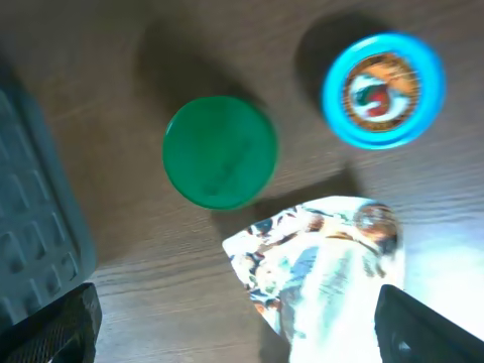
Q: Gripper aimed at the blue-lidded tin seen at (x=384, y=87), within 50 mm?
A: Nope.
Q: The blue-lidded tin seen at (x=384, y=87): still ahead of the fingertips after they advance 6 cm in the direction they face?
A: Yep.
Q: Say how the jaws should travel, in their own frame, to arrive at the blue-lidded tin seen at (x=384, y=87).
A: Right: 93 mm, up: 39 mm, forward: 146 mm.
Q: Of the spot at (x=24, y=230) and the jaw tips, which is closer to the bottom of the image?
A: The jaw tips.
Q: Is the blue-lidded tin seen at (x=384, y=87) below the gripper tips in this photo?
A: Nope.
